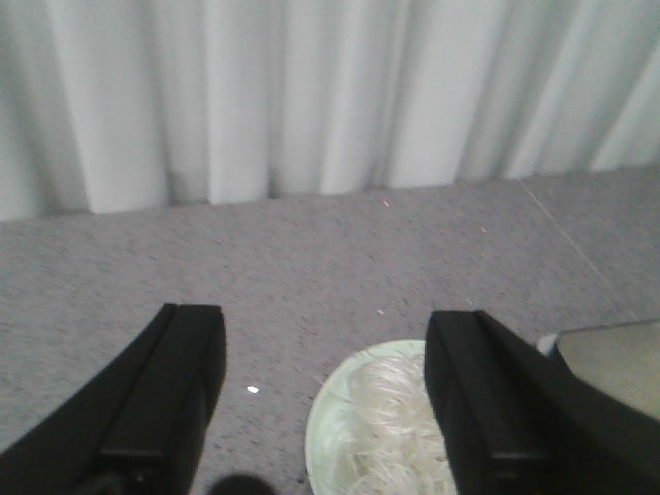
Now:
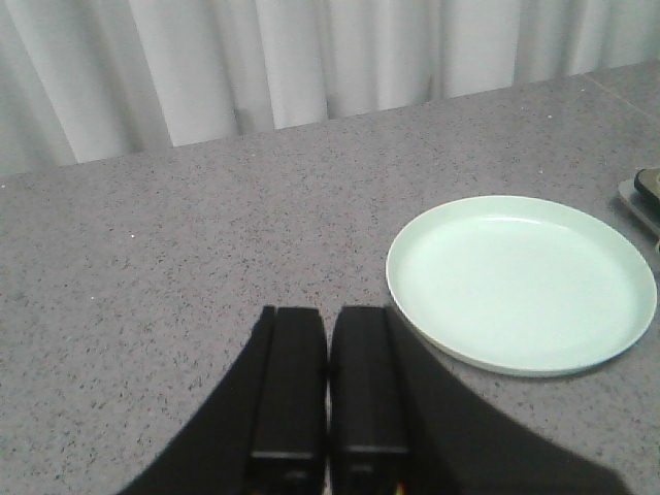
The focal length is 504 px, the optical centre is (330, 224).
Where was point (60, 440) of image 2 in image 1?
out of view
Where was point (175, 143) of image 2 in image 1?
[96, 211]
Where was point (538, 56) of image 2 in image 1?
[479, 154]
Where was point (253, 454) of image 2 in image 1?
on the gripper
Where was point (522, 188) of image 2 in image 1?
hidden
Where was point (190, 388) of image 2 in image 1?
out of view
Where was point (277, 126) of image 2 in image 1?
[213, 200]
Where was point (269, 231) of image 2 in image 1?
hidden
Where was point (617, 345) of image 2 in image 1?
out of view
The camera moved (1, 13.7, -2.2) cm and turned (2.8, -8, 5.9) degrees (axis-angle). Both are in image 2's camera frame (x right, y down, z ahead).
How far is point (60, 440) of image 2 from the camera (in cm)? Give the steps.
Same point in image 1: out of view, so can't triangulate
Depth by eye ≈ 32.4 cm
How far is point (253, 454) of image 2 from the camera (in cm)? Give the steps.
Same point in image 1: it moves with the camera, so can't triangulate
Depth by eye ≈ 7.2 cm
